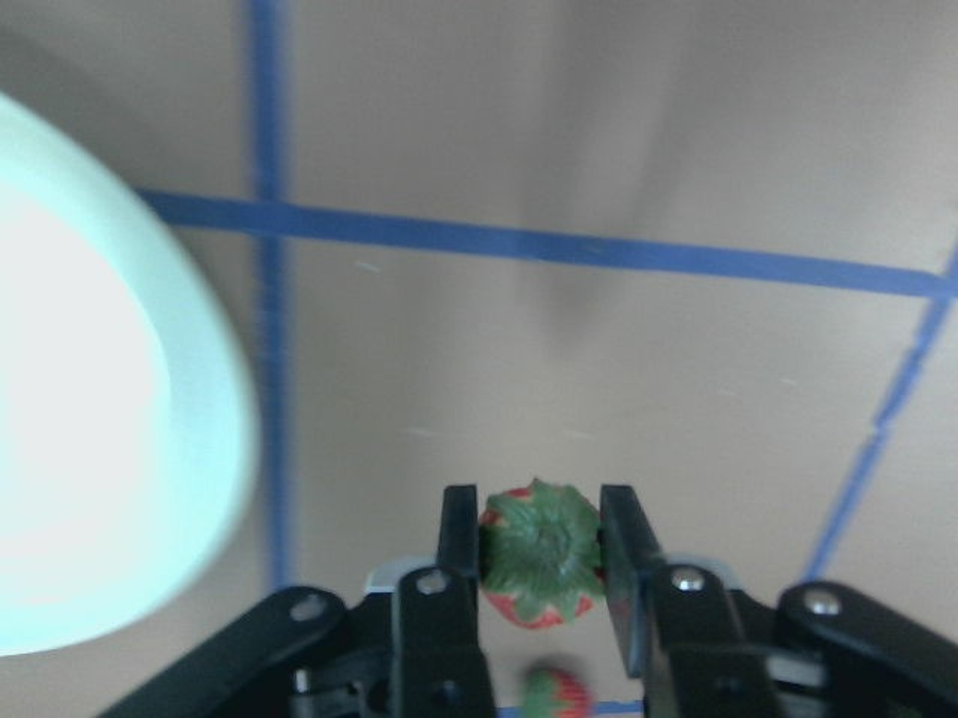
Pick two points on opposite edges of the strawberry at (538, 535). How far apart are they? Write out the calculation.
Physical size ≈ 3.2 cm
Endpoints: (535, 479), (544, 627)
Size in pixels = √((544 - 535)² + (627 - 479)²) = 148 px
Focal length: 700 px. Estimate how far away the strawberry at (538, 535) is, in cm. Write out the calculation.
Depth = focal length × physical size / size in pixels = 700 × 3.2 / 148 = 15.1 cm
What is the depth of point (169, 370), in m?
0.209
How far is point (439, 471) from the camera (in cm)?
26.0
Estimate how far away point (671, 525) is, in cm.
29.3
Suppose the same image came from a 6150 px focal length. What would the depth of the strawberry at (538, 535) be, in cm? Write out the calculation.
Depth = focal length × physical size / size in pixels = 6150 × 3.2 / 148 = 133.0 cm
